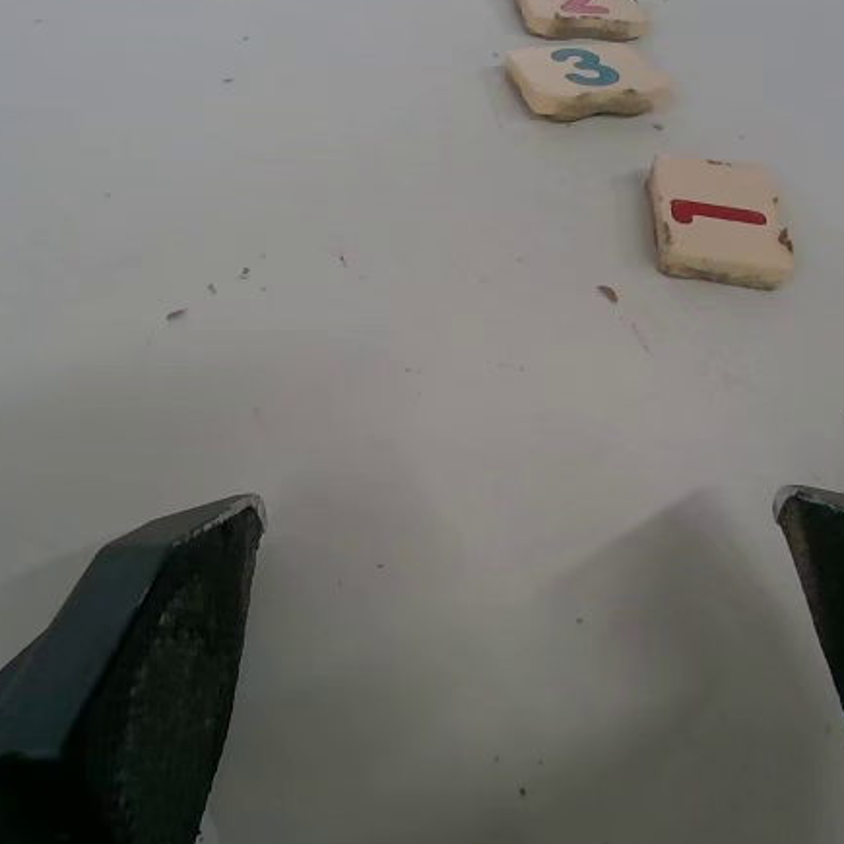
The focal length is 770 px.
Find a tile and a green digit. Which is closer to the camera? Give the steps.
Tile: at (720, 233), depth: about 16.0 cm
Green digit: at (588, 61), depth: about 19.4 cm
Compare the depths: 16.0 < 19.4
Closer to the camera: tile
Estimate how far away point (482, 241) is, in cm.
15.2
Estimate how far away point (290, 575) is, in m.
0.104
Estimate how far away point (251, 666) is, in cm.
9.6
